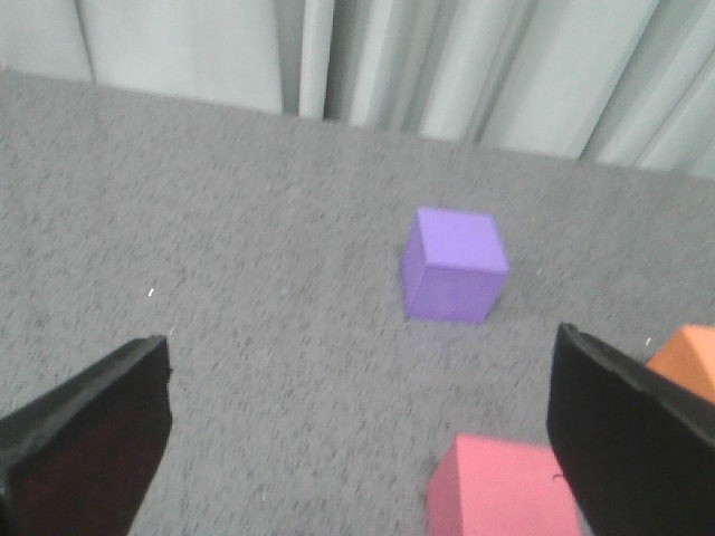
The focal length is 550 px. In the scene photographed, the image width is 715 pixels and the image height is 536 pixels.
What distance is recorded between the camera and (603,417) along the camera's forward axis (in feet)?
0.275

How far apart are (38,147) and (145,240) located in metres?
0.154

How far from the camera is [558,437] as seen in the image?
0.096 meters

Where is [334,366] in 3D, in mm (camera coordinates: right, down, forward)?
(-16, 85, 375)

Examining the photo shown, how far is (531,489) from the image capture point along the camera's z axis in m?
0.272

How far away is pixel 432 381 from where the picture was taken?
0.380 m

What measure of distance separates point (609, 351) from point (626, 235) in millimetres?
513

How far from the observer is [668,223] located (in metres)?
0.577

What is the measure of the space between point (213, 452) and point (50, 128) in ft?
1.178

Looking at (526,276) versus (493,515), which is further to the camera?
(526,276)

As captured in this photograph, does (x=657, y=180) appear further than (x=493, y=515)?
Yes

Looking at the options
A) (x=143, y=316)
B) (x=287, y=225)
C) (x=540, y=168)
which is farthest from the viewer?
(x=540, y=168)

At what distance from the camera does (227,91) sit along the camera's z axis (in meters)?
0.587

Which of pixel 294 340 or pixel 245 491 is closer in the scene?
pixel 245 491

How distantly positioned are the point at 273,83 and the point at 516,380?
38.6 centimetres

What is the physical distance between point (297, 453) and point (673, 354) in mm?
264

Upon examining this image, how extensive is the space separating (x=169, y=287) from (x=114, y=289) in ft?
0.119

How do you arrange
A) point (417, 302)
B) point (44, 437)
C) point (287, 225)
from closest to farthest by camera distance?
1. point (44, 437)
2. point (417, 302)
3. point (287, 225)

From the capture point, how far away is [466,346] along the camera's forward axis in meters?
0.408

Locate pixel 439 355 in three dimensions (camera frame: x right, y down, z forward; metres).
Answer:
(0.059, 0.082, 0.397)

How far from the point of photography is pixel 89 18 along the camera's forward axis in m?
0.540

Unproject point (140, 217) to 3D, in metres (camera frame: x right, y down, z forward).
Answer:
(-0.177, -0.021, 0.447)

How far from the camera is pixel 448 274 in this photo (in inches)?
15.20
